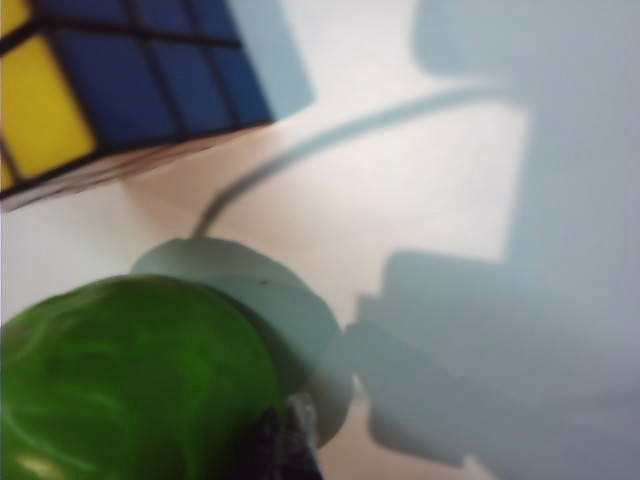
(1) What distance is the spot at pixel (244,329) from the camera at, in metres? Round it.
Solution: 0.12 metres.
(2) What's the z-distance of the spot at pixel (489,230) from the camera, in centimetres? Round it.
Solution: 11 centimetres.
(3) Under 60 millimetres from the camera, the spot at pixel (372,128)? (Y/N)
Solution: N.
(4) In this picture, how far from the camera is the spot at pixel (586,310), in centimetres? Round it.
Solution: 11 centimetres.
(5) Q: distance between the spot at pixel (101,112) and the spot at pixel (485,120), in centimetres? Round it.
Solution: 8 centimetres.
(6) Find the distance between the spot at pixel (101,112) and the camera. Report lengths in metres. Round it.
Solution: 0.07 metres.
